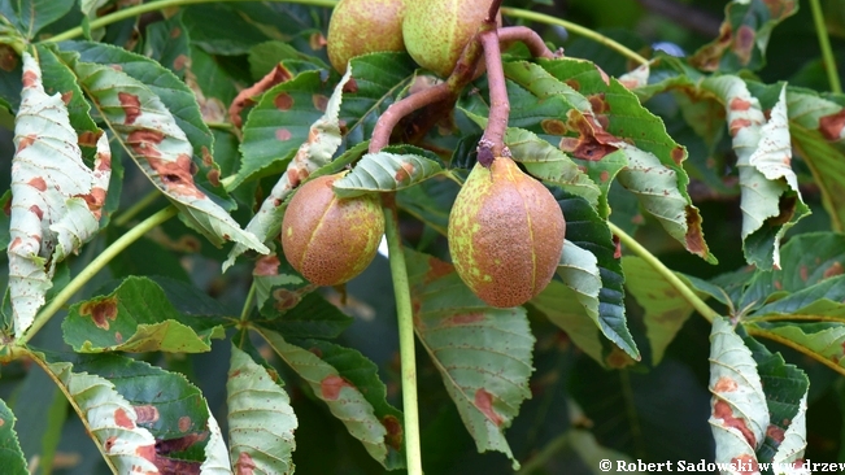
Q1. Not the length, the width: how wide is the green leaflet near (x=48, y=195)? Tell me briefly.
A1. Close to 3.0 cm.

Q2. The brown ripening fruit near (x=505, y=234): how wide? Tell me briefly.
A2. Just about 3.6 cm.

Q3. Need to know how long the green leaflet near (x=48, y=195) is before moving on. Tell me briefly.
A3. around 9.1 cm

Q4. How long is the fruit stalk near (x=496, y=101), measured along its longest visible side? Tell me briefly.
A4. It comes to about 4.3 cm.

Q5. I'd like to know the distance between the fruit stalk near (x=496, y=101) and the green leaflet near (x=48, y=195). Tell me briefly.
A5. Straight line: 15.4 cm.

